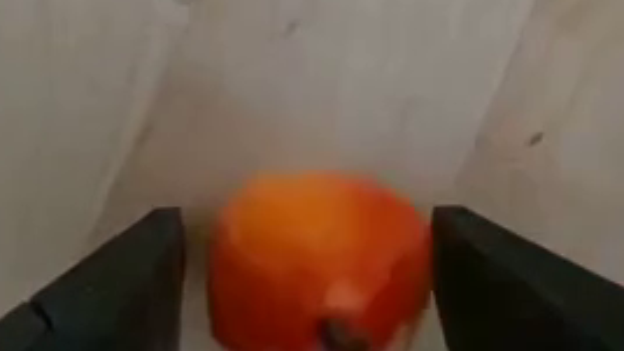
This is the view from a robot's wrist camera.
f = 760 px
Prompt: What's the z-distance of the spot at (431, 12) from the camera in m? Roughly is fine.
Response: 0.12 m

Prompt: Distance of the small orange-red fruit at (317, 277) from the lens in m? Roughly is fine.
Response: 0.09 m

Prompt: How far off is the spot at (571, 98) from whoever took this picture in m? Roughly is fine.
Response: 0.12 m

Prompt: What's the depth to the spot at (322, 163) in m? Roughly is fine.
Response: 0.11 m

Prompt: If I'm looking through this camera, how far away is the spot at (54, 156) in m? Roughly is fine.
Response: 0.11 m

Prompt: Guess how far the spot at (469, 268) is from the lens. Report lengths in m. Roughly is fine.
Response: 0.10 m

